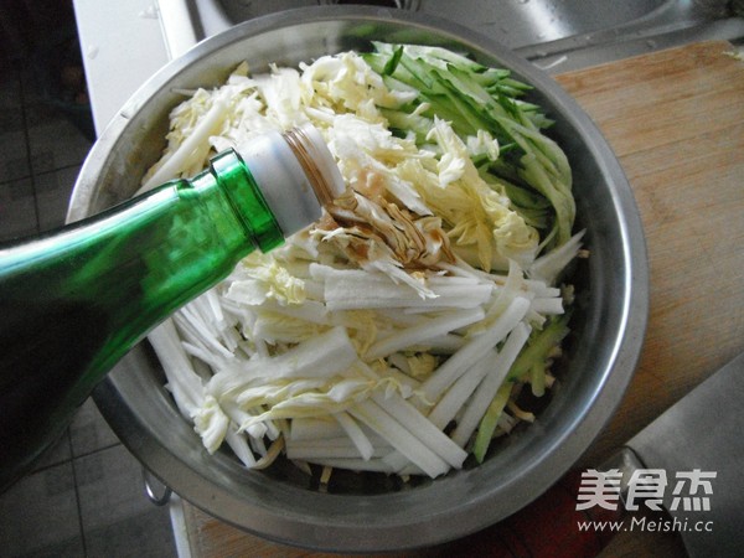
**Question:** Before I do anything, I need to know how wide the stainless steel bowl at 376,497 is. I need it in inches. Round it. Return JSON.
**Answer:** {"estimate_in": 9}

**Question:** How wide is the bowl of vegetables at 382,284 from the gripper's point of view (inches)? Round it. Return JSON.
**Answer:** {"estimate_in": 9}

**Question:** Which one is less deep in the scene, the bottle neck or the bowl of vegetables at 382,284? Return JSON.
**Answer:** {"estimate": "bottle neck"}

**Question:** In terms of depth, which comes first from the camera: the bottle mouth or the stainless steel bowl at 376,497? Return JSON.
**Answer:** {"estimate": "bottle mouth"}

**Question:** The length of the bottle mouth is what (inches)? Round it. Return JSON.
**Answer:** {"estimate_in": 1}

